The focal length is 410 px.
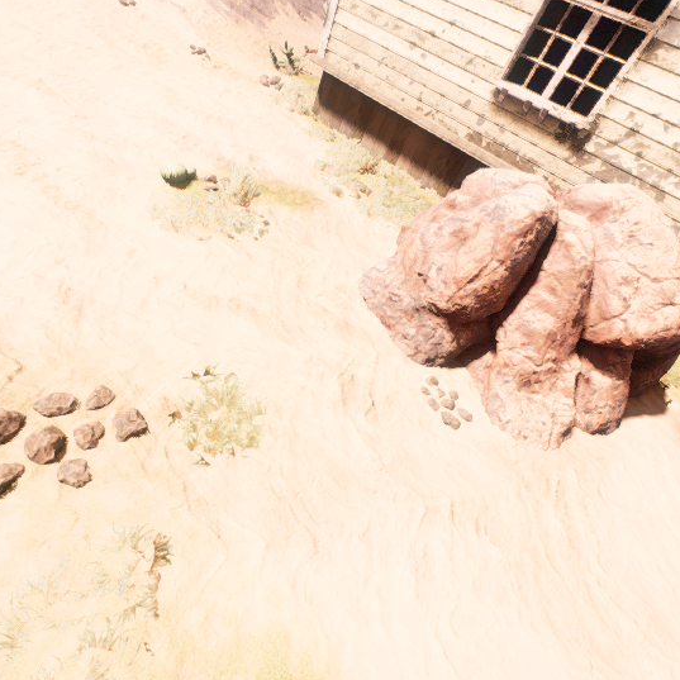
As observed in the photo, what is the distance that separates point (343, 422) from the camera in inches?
128

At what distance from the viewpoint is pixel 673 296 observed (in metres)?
3.91

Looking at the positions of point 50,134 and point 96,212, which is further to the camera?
point 50,134

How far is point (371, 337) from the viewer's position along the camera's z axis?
4.03 meters

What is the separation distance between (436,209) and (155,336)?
3292 mm

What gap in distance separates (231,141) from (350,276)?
3.27m

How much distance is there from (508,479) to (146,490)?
272 cm

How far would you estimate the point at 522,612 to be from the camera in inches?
107

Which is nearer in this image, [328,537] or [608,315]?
[328,537]

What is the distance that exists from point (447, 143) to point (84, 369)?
636 cm

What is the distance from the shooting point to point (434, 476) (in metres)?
3.20

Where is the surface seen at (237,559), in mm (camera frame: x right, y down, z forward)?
(-591, 1242, 2353)

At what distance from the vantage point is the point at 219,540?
2.34 m

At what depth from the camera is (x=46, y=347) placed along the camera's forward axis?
2772mm

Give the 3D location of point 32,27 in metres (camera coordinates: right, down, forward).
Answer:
(-5.12, -5.20, 6.18)

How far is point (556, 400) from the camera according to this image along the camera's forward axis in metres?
3.95

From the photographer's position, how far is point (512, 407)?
3.80 meters

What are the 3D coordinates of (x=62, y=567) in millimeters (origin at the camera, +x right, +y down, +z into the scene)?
(-1395, 1139, 2023)

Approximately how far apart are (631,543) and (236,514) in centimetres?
310

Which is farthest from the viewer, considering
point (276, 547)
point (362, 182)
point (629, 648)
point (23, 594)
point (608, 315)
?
point (362, 182)

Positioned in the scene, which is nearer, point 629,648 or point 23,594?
point 23,594

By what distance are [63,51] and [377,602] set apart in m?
8.72

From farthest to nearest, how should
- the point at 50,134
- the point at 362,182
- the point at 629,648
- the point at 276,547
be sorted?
the point at 362,182, the point at 50,134, the point at 629,648, the point at 276,547
